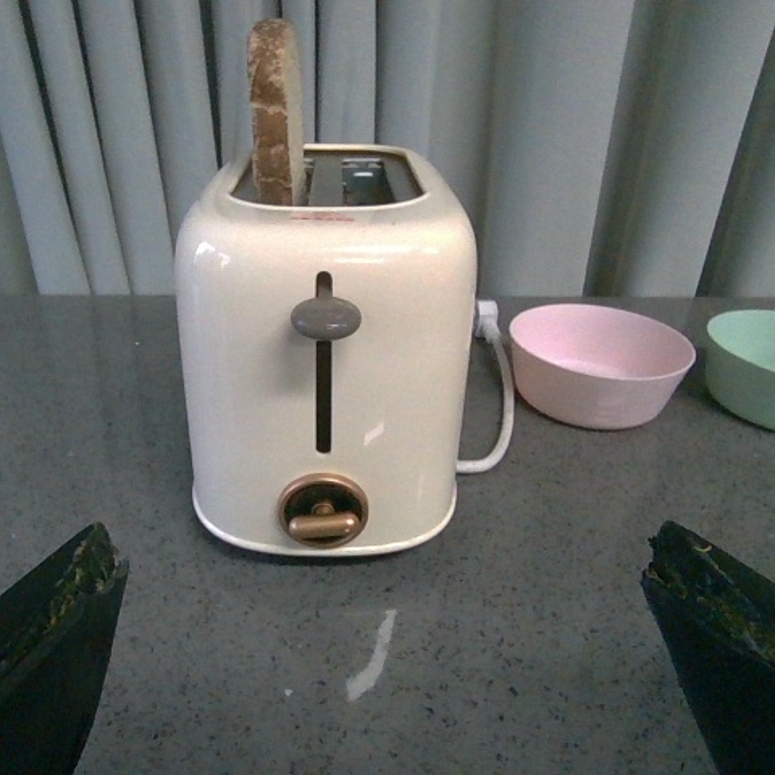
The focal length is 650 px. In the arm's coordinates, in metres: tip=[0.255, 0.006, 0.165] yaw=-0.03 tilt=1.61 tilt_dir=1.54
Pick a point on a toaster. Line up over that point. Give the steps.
Toaster: at (326, 310)
Going straight down, the gripper lands: below the image
Offset right in the image: about -0.006 m
Offset up in the image: about 0.126 m
Image right, in the arm's axes = (cos(yaw), sin(yaw)) = (cos(-0.03), sin(-0.03)) = (1.000, -0.030)
Image up, in the arm's axes = (-sin(yaw), cos(yaw)) = (0.030, 1.000)
Move = offset right * image right + offset up * image up = -0.006 * (1.000, -0.030) + 0.126 * (0.030, 1.000) = (-0.002, 0.126) m
New position = tip + move = (0.255, 0.006) + (-0.002, 0.126) = (0.253, 0.132) m
Distance to move = sqrt((-0.002)^2 + 0.126^2) = 0.126 m
Already lined up (within 0.02 m)? 0.126 >= 0.02, so no
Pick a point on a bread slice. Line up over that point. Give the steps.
Bread slice: at (273, 63)
Going straight down, the gripper lands: below the image
Offset right in the image: about -0.030 m
Offset up in the image: about 0.234 m
Image right, in the arm's axes = (cos(yaw), sin(yaw)) = (cos(-0.03), sin(-0.03)) = (1.000, -0.030)
Image up, in the arm's axes = (-sin(yaw), cos(yaw)) = (0.030, 1.000)
Move = offset right * image right + offset up * image up = -0.030 * (1.000, -0.030) + 0.234 * (0.030, 1.000) = (-0.023, 0.235) m
New position = tip + move = (0.255, 0.006) + (-0.023, 0.235) = (0.232, 0.241) m
Distance to move = sqrt((-0.023)^2 + 0.235^2) = 0.236 m
Already lined up (within 0.02 m)? 0.236 >= 0.02, so no
